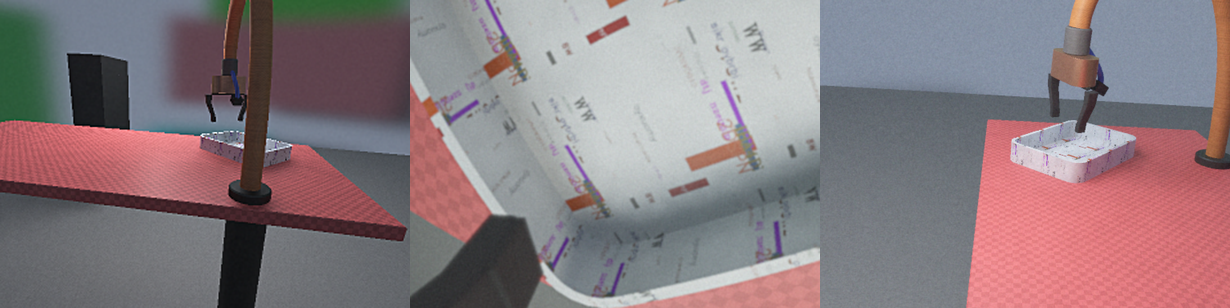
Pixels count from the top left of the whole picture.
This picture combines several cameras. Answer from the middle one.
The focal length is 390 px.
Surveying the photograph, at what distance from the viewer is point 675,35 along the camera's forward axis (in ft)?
0.53

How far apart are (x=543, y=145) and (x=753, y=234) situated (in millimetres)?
118

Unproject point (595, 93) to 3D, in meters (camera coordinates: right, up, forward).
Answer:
(-0.010, 0.029, 0.184)

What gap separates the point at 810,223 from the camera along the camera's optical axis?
0.15 metres

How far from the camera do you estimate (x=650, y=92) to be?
0.18 metres

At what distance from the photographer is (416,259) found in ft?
6.80

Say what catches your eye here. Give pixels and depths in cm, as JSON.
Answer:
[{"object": "tray", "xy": [667, 69], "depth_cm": 16.8}]

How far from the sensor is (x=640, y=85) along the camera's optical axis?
0.577 feet

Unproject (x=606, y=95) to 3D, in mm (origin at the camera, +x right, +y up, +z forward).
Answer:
(-4, 28, 183)

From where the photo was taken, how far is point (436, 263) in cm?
201.2

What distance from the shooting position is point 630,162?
0.20m

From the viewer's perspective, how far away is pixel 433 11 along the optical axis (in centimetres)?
17.2
